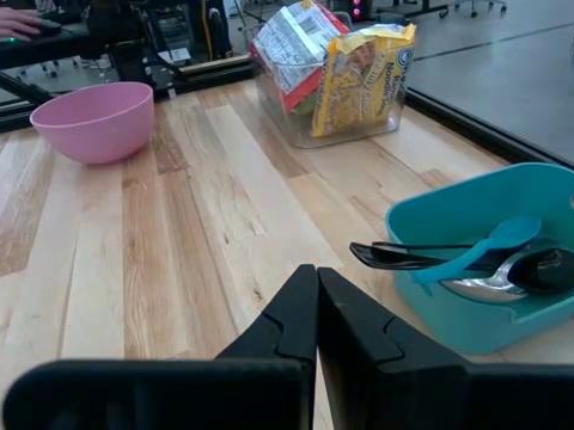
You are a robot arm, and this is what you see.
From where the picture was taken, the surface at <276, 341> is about 6 cm away.
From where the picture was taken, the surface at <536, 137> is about 215 cm away.
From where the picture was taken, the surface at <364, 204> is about 38 cm away.
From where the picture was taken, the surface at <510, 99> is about 258 cm away.
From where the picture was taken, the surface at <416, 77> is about 309 cm away.
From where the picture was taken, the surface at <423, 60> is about 339 cm away.
